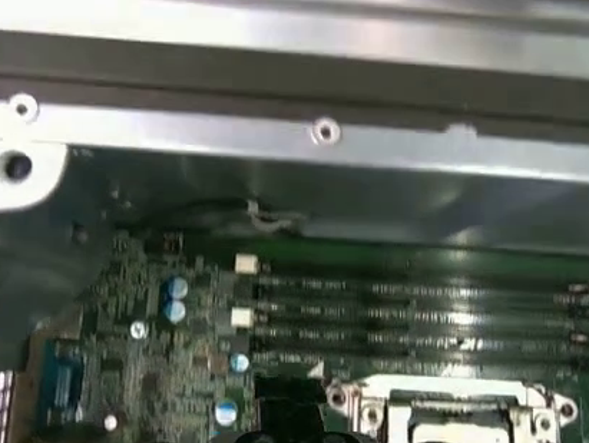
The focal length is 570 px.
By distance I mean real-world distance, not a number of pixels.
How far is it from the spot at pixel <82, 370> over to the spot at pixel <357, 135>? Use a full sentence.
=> As the crow flies, the spot at pixel <82, 370> to the spot at pixel <357, 135> is 17.8 cm.
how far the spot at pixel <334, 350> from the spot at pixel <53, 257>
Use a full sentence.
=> The distance of the spot at pixel <334, 350> from the spot at pixel <53, 257> is about 13.5 cm.
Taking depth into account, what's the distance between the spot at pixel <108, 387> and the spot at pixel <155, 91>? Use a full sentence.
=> From the spot at pixel <108, 387> to the spot at pixel <155, 91> it is 17.0 cm.
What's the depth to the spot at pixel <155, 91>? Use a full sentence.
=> Measured from the camera, the spot at pixel <155, 91> is 9.3 cm away.
